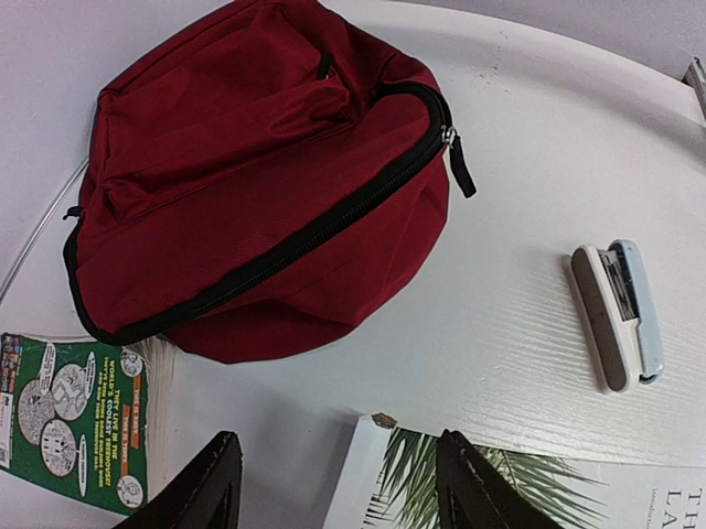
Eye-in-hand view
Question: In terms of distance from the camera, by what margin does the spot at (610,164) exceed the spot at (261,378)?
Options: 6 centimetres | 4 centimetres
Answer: 4 centimetres

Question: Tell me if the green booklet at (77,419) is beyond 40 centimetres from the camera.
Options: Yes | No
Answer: No

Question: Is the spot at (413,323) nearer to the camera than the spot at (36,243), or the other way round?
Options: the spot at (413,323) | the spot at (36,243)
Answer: the spot at (413,323)

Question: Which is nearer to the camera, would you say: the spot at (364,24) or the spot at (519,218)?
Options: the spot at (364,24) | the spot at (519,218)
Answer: the spot at (519,218)

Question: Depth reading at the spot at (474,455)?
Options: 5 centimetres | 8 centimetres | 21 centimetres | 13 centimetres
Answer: 8 centimetres

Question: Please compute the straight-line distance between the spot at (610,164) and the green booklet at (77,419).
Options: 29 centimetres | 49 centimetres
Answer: 49 centimetres

